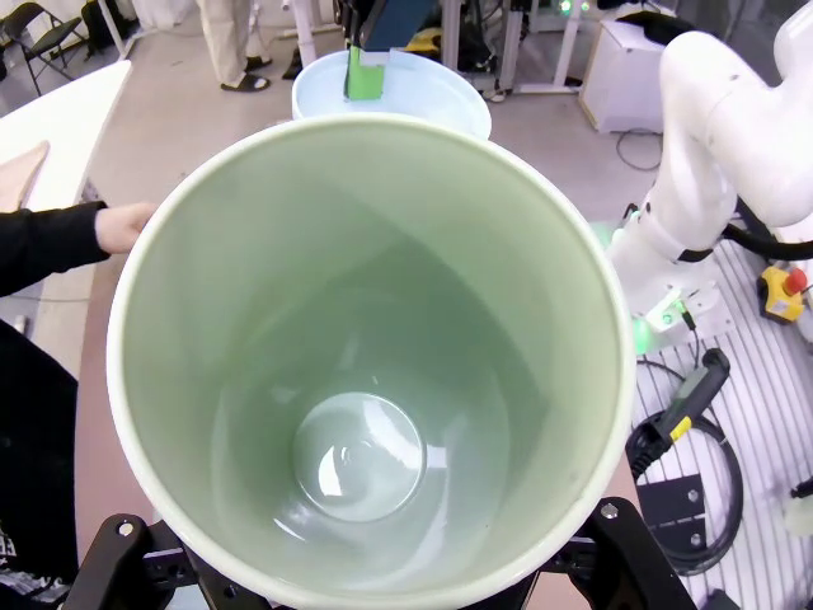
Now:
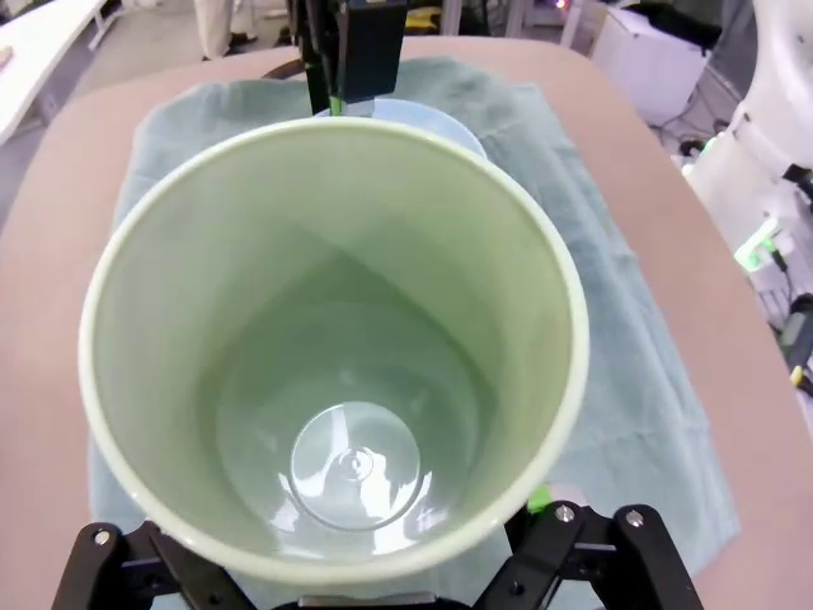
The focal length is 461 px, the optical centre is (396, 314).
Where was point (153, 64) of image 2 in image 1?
[174, 91]
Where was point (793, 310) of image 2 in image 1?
[702, 361]
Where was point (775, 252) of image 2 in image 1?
[686, 313]
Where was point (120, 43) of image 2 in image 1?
[142, 71]
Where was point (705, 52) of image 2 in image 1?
hidden
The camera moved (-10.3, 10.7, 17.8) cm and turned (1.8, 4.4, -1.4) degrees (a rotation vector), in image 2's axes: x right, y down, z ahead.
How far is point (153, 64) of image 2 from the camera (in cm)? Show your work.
Match in image 1: (174, 91)
Lens distortion: too large to triangulate
Estimated depth ≈ 201.5 cm
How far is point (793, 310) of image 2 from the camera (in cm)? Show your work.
Match in image 1: (702, 361)
Lens distortion: too large to triangulate
Estimated depth ≈ 43.4 cm
